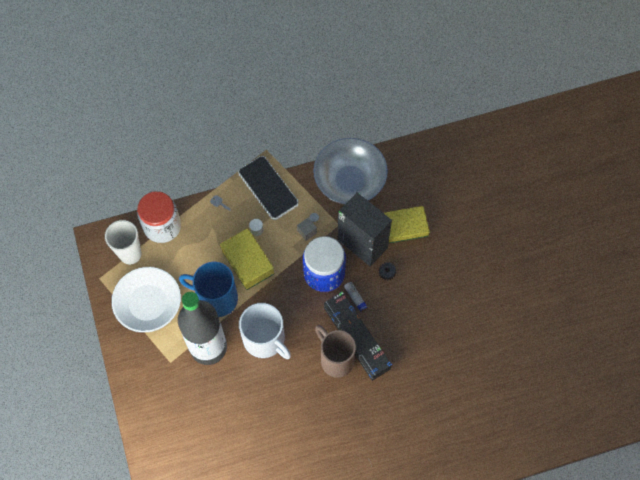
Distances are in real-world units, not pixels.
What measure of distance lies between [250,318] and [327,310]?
6.22 inches

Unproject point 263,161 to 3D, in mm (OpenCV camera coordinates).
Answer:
(-124, -172, 2219)

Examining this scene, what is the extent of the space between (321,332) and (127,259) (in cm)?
44.2

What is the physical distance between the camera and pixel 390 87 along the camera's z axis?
10.717 ft

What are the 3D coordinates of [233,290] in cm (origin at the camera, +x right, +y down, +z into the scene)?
(-17.3, 10.1, 202.4)

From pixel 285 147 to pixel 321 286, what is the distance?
1.18 m

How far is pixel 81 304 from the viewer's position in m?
2.99

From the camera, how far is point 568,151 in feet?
7.33

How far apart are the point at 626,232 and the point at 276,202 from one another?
0.75 metres

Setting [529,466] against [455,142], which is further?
[455,142]

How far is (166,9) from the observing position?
338.6 centimetres

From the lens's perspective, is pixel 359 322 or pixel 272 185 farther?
pixel 272 185

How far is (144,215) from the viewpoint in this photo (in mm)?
2072

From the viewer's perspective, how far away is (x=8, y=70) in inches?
129.93

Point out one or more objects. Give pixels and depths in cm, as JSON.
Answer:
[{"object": "jar", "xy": [159, 217], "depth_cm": 207.0}, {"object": "cup", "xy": [123, 239], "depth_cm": 212.5}]

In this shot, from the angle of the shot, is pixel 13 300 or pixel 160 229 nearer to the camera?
pixel 160 229

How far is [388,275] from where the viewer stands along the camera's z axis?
2110mm

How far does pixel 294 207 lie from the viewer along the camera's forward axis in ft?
7.15
